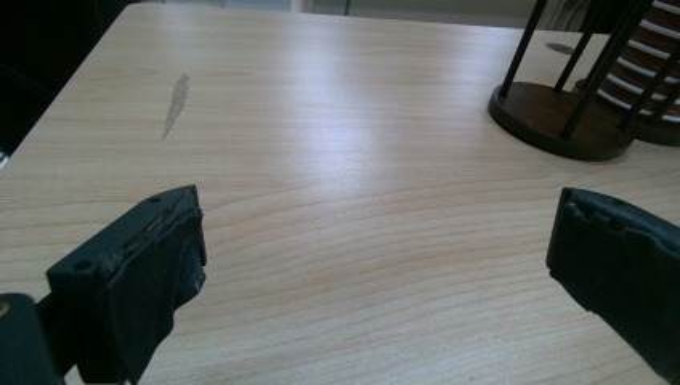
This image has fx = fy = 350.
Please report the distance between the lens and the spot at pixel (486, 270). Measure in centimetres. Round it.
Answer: 16 cm
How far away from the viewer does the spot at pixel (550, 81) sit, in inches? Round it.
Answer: 15 in
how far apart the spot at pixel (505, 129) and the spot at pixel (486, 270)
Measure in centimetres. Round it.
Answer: 15 cm
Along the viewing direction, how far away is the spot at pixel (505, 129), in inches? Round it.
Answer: 11 in
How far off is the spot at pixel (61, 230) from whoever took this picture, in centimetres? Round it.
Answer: 15 cm
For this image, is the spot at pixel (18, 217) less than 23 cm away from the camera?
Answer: Yes
